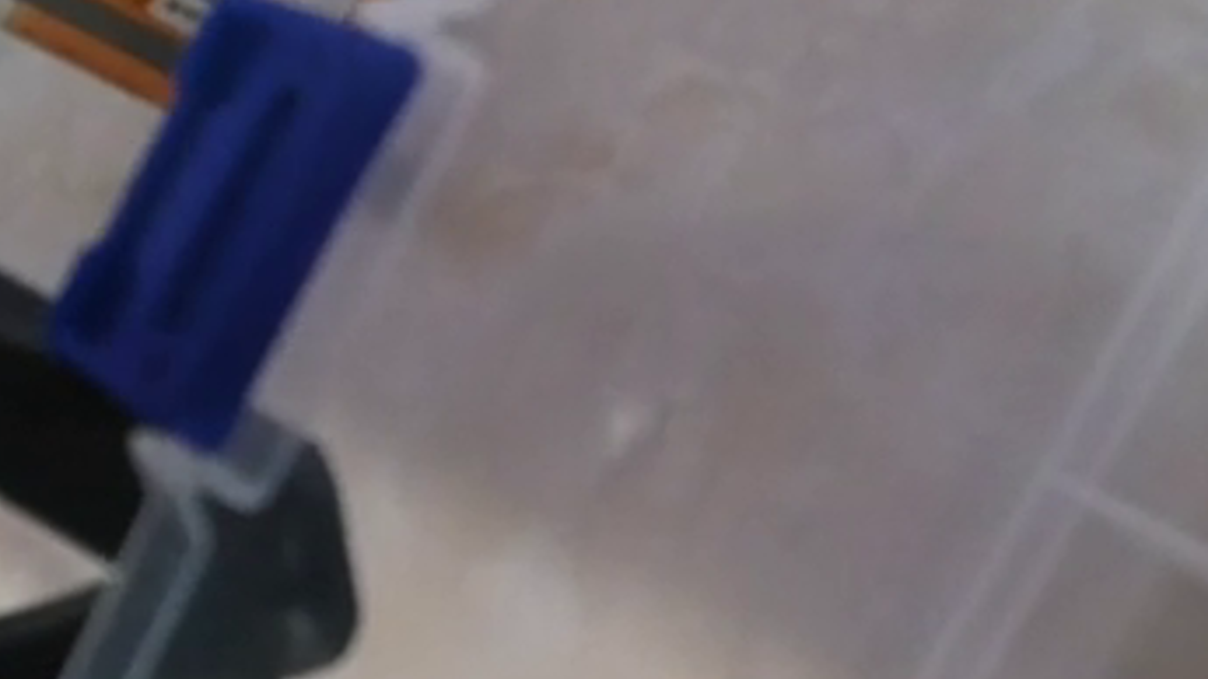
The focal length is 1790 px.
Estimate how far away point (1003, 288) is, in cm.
16.6
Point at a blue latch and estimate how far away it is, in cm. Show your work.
Pixel: (169, 316)
Endpoints: (125, 403), (326, 22)
Apparent span = √((326 - 125)² + (403 - 22)²) = 431 px
Physical span ≈ 2.4 cm
Depth = focal length × physical span / apparent span = 1790 × 2.4 / 431 = 10.0 cm
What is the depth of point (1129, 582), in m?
0.148
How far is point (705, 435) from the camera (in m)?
0.189
